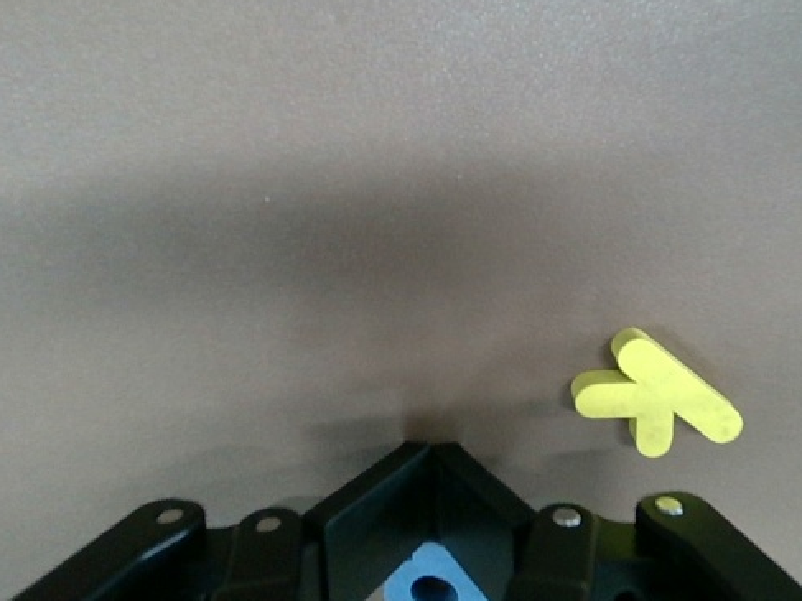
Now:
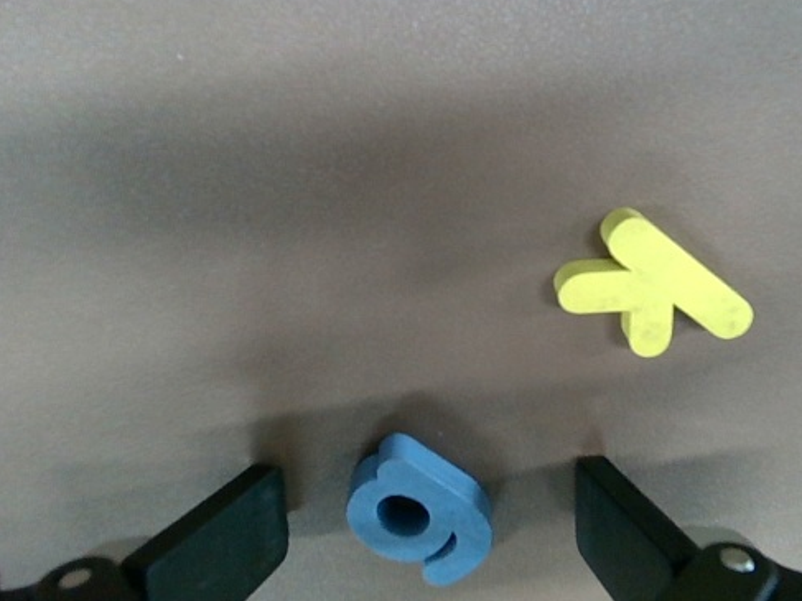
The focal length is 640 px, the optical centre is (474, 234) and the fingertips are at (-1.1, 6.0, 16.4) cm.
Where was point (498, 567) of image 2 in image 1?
out of view
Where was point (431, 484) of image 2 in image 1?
[461, 567]
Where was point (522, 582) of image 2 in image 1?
out of view
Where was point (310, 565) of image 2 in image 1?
out of view
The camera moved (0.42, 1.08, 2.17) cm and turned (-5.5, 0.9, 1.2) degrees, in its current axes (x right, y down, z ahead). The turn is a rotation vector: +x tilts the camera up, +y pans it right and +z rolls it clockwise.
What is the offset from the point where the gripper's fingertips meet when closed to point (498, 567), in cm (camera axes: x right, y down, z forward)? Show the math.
Same point in image 1: out of view, so can't triangulate
Depth by eye ≈ 14.6 cm
Right of the camera = (x − centre x) × depth / focal length = (498 − 474) × 14.6 / 640 = 0.5 cm
Down from the camera = (y − centre y) × depth / focal length = (567 − 234) × 14.6 / 640 = 7.6 cm
From the fingertips = (right, down, depth) − fingertips = (0.5, 7.6, 14.6) − (-1.1, 6.0, 16.4) = (1.6, 1.6, -1.8) cm
If I closed now, would that point be between the fingertips? maybe
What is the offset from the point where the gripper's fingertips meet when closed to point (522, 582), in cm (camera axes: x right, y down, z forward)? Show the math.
Same point in image 1: out of view, so can't triangulate
Depth by eye ≈ 14.7 cm
Right of the camera = (x − centre x) × depth / focal length = (522 − 474) × 14.7 / 640 = 1.1 cm
Down from the camera = (y − centre y) × depth / focal length = (582 − 234) × 14.7 / 640 = 8.0 cm
From the fingertips = (right, down, depth) − fingertips = (1.1, 8.0, 14.7) − (-1.1, 6.0, 16.4) = (2.2, 2.0, -1.7) cm
If I closed now, would that point be between the fingertips? no
